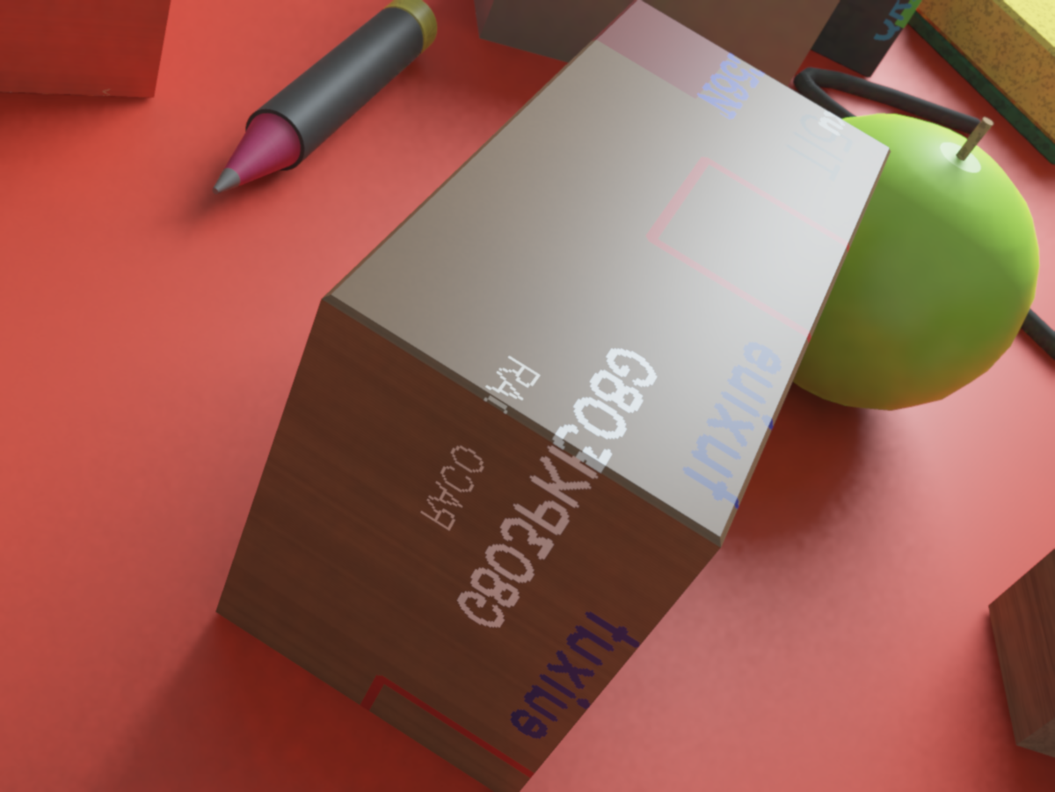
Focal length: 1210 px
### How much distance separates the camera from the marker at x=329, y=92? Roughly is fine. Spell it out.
Two hundred ninety-one millimetres

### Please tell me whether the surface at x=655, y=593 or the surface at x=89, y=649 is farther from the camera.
The surface at x=89, y=649

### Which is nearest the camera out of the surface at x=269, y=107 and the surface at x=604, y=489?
The surface at x=604, y=489

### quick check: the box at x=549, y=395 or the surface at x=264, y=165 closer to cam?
The box at x=549, y=395

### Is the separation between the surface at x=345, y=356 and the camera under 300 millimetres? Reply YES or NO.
YES

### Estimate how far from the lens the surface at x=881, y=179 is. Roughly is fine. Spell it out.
Two hundred sixty-four millimetres

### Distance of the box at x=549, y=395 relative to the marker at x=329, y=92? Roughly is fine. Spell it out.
One hundred sixty-two millimetres

